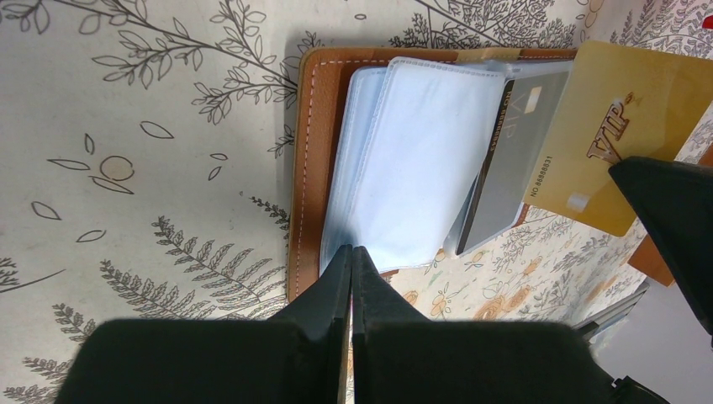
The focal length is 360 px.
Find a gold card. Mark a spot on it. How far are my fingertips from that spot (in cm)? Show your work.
Where the fingertips would meet: at (353, 251), depth ≈ 14.9 cm
Gold card: at (637, 96), depth ≈ 15.8 cm
Forward = object depth − fingertip depth = 15.8 − 14.9 = 0.9 cm
Right of the fingertips ≈ 12.6 cm
Down from the fingertips ≈ -6.7 cm
Straight-line distance = √(forward² + right² + down²) = √(0.9² + 12.6² + (-6.7)²) = 14.3 cm
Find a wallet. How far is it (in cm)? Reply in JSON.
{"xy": [330, 65], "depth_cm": 10.4}
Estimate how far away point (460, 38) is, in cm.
13.1
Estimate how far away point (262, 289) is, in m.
0.14
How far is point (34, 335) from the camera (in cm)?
10.4
